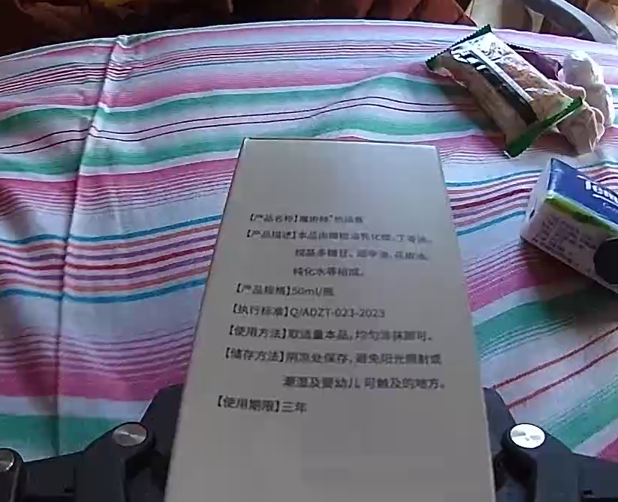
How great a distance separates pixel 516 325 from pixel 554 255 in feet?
0.141

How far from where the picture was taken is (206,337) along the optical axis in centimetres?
8.9

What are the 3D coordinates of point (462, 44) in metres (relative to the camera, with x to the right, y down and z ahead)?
(0.109, -0.146, 0.291)

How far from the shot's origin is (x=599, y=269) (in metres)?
0.164

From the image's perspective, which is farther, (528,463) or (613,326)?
(613,326)

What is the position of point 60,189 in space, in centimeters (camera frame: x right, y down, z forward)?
(-11.6, -2.7, 19.0)

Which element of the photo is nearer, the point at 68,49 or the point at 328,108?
the point at 328,108

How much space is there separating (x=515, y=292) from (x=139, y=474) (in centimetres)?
15.2

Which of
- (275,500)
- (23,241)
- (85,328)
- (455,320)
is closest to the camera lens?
(275,500)

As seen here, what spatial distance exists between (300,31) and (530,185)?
0.730ft

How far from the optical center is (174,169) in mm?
208

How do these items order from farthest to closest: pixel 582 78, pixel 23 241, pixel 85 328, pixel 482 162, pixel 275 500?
1. pixel 582 78
2. pixel 482 162
3. pixel 23 241
4. pixel 85 328
5. pixel 275 500

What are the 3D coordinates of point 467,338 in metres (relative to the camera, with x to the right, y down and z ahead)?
(0.032, 0.018, 0.089)

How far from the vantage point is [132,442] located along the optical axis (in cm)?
7.8

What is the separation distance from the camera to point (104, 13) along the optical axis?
1.599 ft

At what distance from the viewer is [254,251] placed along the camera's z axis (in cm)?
10.1

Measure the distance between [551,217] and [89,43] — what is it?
351 millimetres

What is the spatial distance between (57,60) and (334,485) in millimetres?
341

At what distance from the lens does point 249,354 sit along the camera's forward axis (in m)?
0.087

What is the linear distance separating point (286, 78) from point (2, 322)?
0.719 ft

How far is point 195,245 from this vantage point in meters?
0.176

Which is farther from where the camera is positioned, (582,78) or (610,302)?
(582,78)

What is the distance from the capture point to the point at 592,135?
0.822 feet
